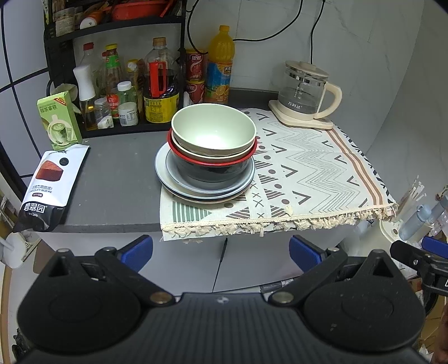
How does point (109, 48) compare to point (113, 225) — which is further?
point (109, 48)

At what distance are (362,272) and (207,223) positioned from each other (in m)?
0.322

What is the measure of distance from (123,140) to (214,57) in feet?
1.193

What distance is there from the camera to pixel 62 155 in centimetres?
40.4

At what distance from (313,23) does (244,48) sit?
0.293 metres

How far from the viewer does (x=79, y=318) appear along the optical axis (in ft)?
0.135

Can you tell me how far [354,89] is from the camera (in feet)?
2.521

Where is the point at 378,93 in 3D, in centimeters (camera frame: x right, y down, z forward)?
(82.0, -49.5, 78.2)

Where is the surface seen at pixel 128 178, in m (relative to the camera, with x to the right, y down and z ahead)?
(-0.210, -0.019, 0.434)

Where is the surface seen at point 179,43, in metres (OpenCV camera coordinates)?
(-0.137, -0.456, 0.538)

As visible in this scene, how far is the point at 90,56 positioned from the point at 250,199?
626 millimetres

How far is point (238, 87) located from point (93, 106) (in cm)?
51.0

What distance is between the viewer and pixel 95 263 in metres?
0.077

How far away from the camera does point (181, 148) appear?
13.20 inches

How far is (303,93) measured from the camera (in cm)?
57.4

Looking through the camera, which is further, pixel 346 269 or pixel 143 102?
pixel 143 102

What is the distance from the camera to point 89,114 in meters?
0.490

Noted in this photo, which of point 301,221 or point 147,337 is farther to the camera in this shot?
point 301,221

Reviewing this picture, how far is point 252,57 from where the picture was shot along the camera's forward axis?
2.080 ft

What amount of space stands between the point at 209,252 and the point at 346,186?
1.329 feet

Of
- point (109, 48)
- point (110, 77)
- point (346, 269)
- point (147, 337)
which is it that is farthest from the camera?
point (110, 77)

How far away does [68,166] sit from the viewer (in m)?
0.401

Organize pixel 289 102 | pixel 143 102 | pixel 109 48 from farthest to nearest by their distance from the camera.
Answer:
pixel 289 102 → pixel 143 102 → pixel 109 48
